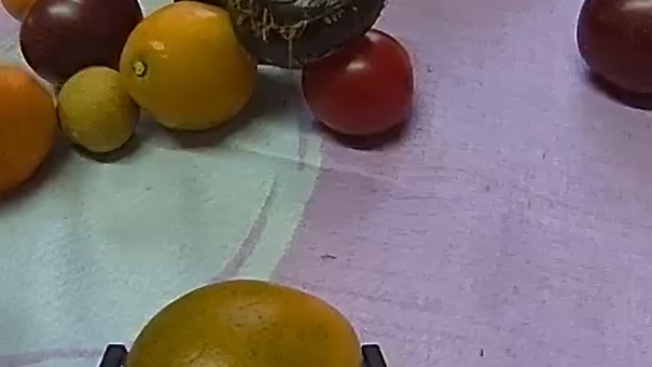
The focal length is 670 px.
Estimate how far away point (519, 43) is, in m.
0.20
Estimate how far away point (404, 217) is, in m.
0.17
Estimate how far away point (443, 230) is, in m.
0.16
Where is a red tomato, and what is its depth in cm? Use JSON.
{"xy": [358, 91], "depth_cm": 17.2}
